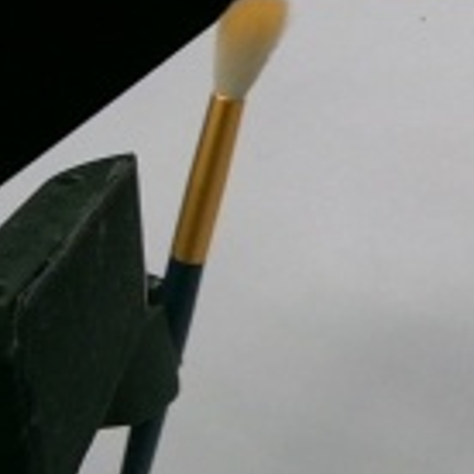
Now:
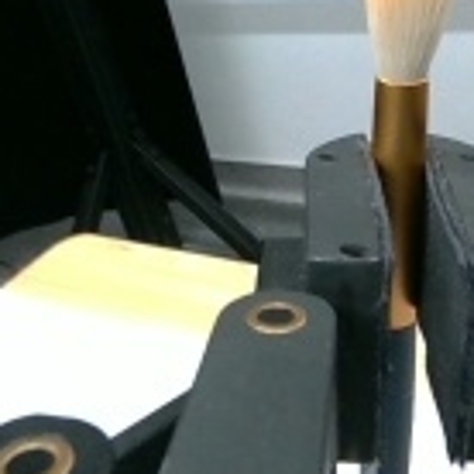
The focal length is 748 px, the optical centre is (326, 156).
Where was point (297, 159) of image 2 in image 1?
out of view
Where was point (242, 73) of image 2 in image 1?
out of view
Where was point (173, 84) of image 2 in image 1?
out of view
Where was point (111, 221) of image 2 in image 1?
hidden
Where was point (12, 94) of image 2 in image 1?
out of view
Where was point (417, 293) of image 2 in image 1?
on the gripper
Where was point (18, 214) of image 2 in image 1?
hidden
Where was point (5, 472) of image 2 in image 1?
on the gripper
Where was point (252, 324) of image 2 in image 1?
on the gripper
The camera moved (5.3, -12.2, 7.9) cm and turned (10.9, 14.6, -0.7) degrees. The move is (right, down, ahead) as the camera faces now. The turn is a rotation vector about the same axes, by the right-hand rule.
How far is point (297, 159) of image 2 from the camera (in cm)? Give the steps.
In image 1: out of view, so can't triangulate
Estimated depth ~ 174.8 cm
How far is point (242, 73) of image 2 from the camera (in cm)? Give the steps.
In image 1: out of view, so can't triangulate
Estimated depth ~ 169.4 cm
